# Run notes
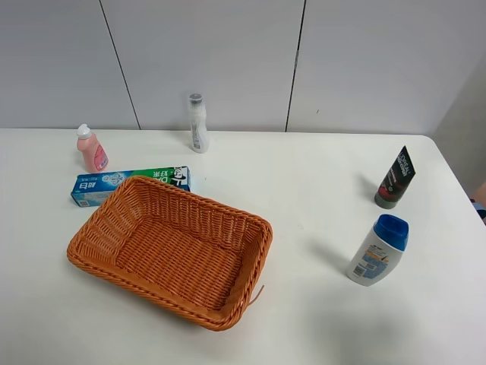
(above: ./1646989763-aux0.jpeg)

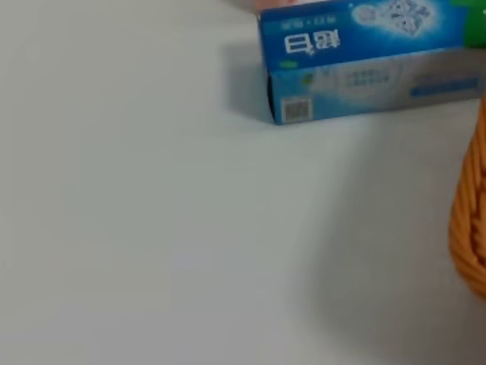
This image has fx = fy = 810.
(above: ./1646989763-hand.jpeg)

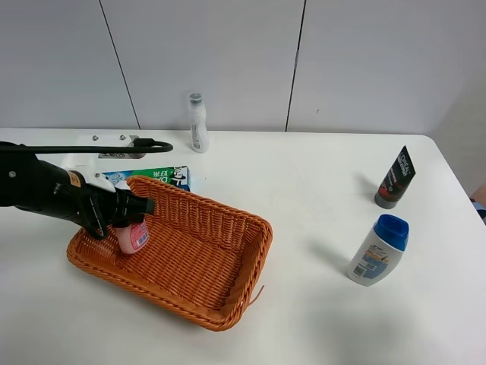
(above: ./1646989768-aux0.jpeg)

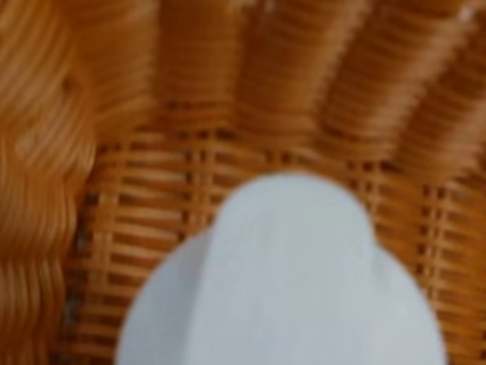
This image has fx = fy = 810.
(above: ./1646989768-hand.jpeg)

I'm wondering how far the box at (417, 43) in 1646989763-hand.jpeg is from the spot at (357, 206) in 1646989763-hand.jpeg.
Roughly 97 millimetres in a straight line.
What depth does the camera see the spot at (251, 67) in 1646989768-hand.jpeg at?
178 millimetres, roughly.
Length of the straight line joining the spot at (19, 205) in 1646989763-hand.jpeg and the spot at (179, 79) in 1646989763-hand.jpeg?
Just about 126 millimetres.
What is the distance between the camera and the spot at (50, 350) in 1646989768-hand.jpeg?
Somewhere near 190 millimetres.
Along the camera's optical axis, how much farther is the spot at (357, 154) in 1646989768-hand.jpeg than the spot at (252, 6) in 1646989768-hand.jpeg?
43 millimetres more distance.
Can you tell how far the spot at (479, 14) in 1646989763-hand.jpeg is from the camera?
Looks like 458 millimetres.
